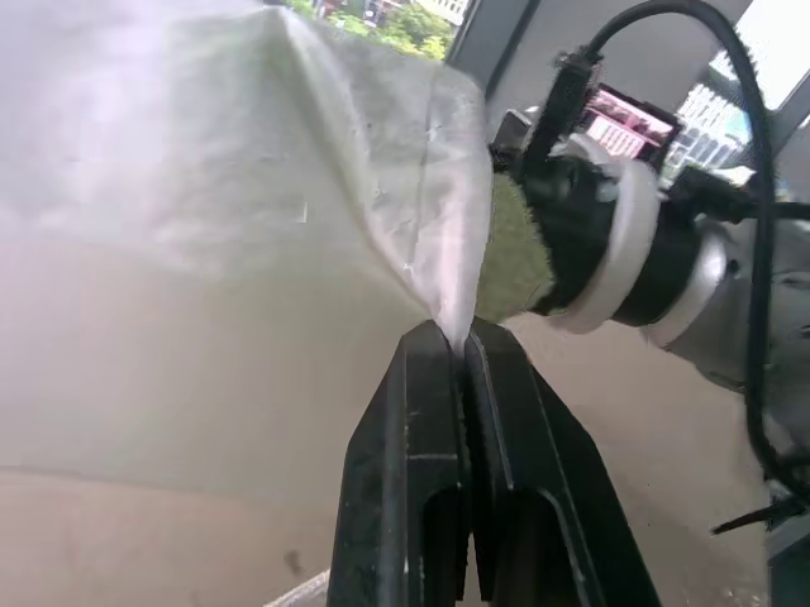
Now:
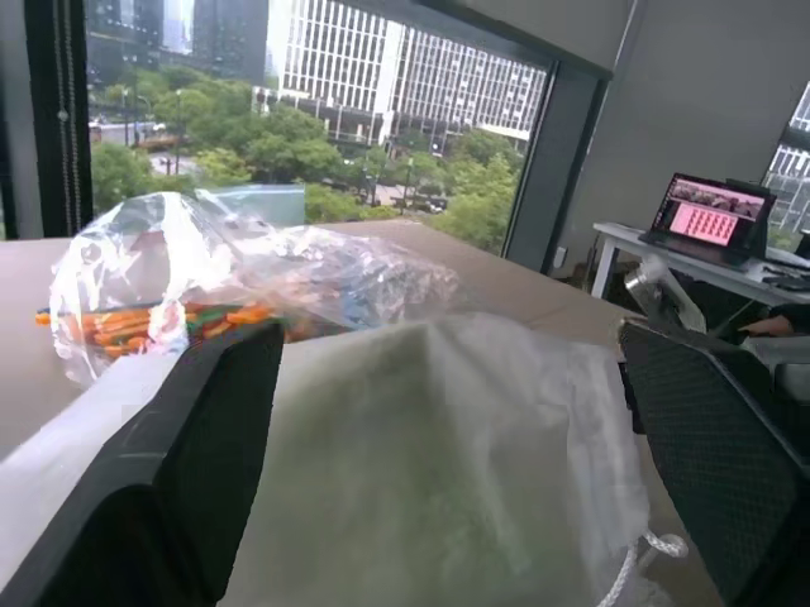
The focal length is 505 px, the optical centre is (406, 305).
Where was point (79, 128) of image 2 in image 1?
out of view
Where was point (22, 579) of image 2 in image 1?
on the gripper
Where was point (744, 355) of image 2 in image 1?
on the gripper
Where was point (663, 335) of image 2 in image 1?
on the gripper
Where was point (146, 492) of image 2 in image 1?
on the gripper
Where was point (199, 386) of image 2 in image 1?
on the gripper
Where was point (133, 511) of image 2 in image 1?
on the gripper
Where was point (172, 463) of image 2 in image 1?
on the gripper
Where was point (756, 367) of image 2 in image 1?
on the gripper
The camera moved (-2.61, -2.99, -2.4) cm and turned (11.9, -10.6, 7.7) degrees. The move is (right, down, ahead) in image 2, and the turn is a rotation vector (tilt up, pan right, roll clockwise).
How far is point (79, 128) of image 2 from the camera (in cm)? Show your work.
Same point in image 1: out of view, so can't triangulate
Estimated depth ≈ 76.9 cm
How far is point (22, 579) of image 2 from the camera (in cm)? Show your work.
Same point in image 1: it moves with the camera, so can't triangulate
Estimated depth ≈ 5.1 cm
